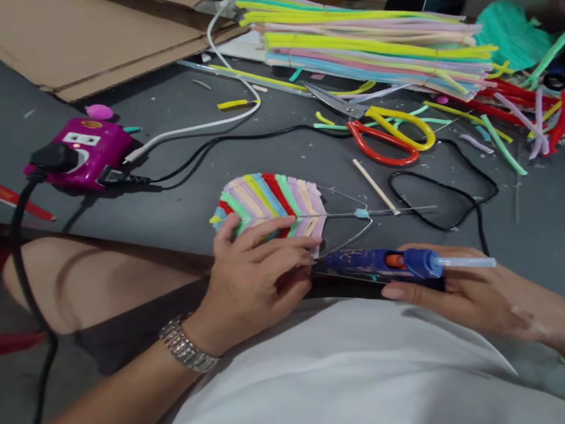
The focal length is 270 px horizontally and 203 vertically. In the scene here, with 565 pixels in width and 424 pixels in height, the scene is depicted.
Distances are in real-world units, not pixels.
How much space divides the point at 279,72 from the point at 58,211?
0.36 metres

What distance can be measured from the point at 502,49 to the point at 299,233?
469 mm

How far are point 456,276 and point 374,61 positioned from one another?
36.1cm

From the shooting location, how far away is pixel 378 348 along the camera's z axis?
21.2 centimetres

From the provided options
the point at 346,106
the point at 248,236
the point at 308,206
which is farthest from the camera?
the point at 346,106

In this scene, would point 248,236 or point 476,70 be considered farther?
point 476,70

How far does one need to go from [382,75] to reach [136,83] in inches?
13.20

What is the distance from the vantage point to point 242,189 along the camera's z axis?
0.31m

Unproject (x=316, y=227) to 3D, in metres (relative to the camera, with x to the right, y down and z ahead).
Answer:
(0.038, 0.023, 0.289)

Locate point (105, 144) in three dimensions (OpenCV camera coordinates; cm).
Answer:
(-18.6, -9.6, 31.4)

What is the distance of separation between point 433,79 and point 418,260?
33.4 centimetres

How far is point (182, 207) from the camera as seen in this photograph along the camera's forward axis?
1.035ft

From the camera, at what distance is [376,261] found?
0.20 m

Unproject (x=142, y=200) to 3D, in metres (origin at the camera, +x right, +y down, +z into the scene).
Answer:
(-0.153, -0.017, 0.321)

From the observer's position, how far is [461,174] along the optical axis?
0.31 metres

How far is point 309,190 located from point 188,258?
18.8cm

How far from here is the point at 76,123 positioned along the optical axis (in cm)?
32.2

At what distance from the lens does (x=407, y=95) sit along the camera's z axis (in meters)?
0.36

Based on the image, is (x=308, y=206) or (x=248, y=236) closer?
(x=248, y=236)

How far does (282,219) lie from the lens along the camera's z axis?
0.28m

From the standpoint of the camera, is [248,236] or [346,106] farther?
[346,106]

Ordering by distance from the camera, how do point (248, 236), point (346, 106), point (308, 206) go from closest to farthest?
point (248, 236)
point (308, 206)
point (346, 106)

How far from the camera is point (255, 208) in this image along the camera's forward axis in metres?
0.30
